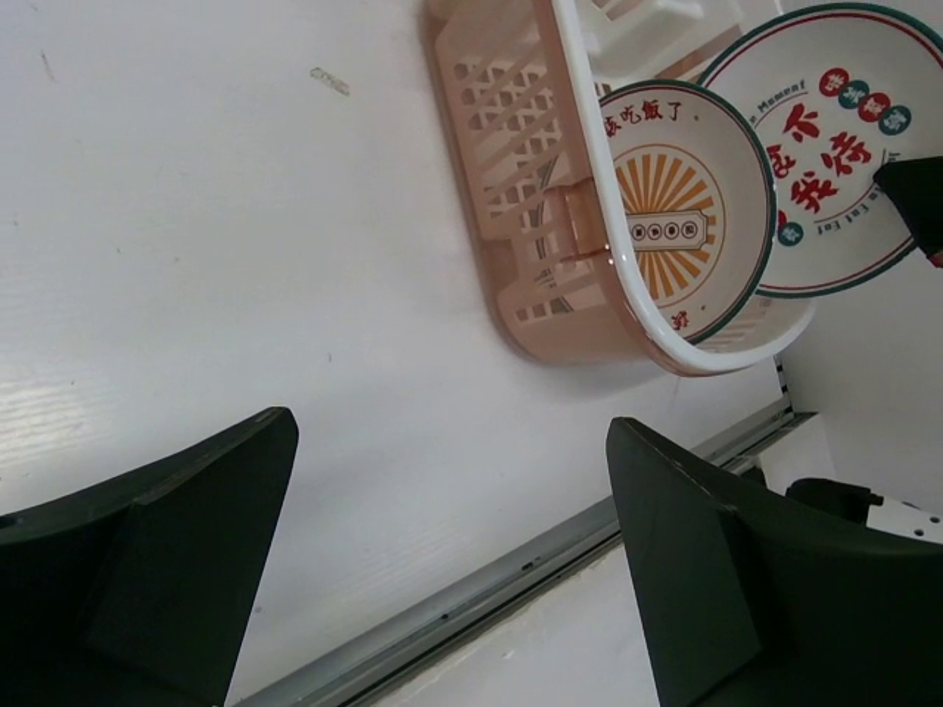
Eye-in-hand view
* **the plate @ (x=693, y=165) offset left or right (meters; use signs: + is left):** -0.161
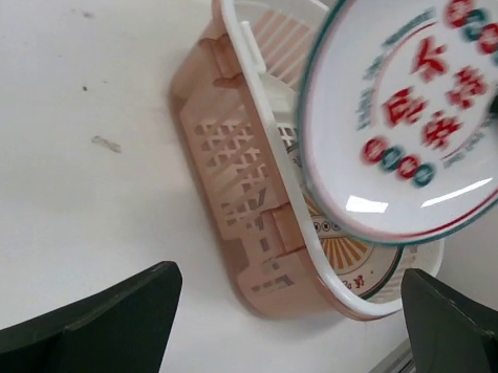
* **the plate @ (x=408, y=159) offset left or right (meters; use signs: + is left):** -0.075
